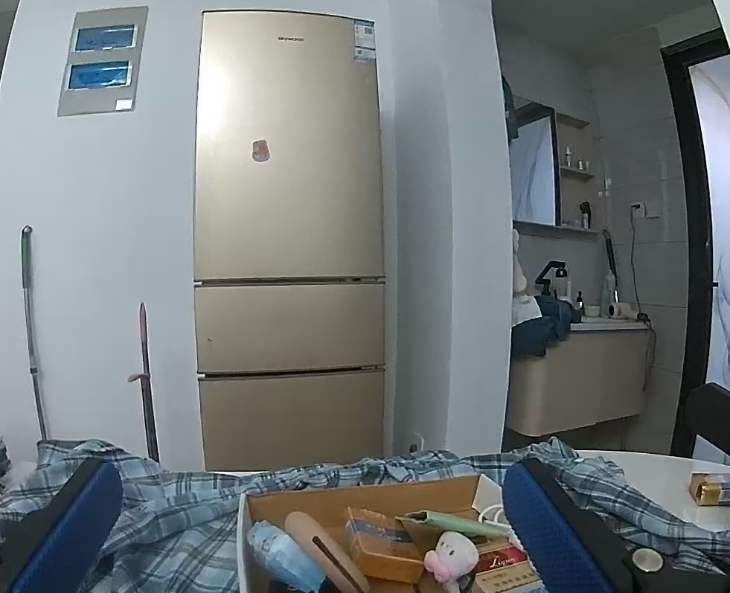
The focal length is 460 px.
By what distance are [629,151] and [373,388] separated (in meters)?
1.855

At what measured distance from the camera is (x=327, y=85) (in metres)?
1.223

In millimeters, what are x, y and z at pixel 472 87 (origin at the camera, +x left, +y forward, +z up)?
(-390, 1454, 730)

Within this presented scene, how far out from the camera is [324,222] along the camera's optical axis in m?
1.234

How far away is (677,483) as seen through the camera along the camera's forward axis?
44.6 cm

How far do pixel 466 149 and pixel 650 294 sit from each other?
4.131 feet

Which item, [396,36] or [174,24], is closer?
[174,24]

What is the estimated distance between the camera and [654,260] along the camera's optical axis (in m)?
1.917

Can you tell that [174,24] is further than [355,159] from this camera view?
Yes

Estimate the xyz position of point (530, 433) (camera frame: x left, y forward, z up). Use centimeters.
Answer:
(-63.3, 158.6, -50.0)

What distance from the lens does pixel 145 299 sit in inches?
60.77

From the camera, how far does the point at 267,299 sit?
1194 mm

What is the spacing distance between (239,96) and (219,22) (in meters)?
0.262

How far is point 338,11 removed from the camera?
1.746 metres

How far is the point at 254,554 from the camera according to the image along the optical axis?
0.296m

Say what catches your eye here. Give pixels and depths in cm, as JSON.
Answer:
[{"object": "gold fridge", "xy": [287, 242], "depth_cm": 120.6}, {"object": "small pink plush toy", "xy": [444, 558], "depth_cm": 28.6}]

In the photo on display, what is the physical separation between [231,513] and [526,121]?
2.269m

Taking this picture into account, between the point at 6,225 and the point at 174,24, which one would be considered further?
the point at 174,24
